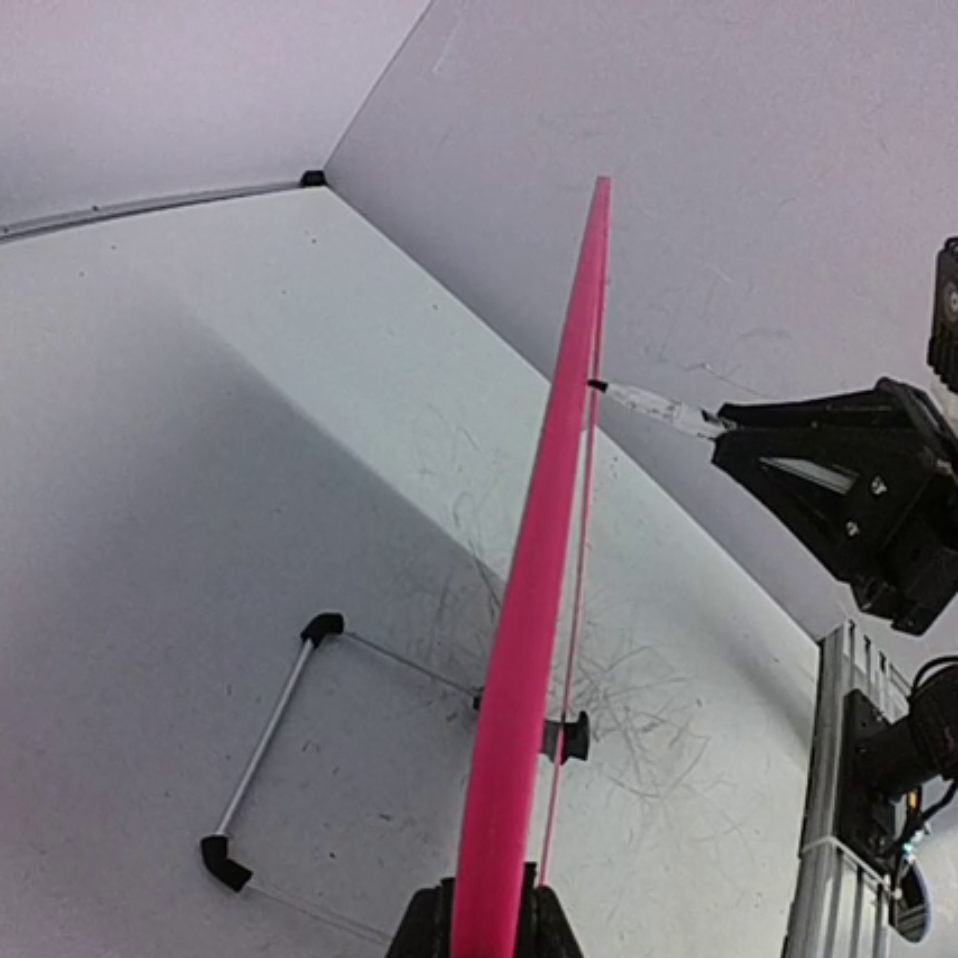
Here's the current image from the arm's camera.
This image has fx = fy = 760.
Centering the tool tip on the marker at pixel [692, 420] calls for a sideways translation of 7.5 cm right.
